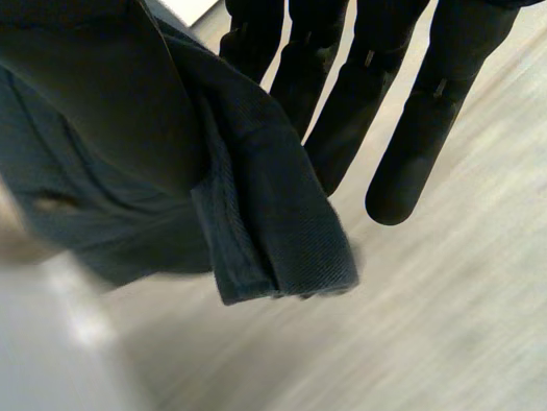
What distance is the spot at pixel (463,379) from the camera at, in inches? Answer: Approximately 19.1 inches
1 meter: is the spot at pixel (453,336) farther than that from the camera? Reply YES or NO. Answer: NO
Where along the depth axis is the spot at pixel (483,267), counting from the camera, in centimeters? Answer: Approximately 52.8 centimeters
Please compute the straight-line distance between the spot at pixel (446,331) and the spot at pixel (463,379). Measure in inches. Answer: Approximately 2.2 inches
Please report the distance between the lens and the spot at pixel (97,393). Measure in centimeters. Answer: Approximately 53.7 centimeters
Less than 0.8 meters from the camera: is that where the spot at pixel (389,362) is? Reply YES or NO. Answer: YES
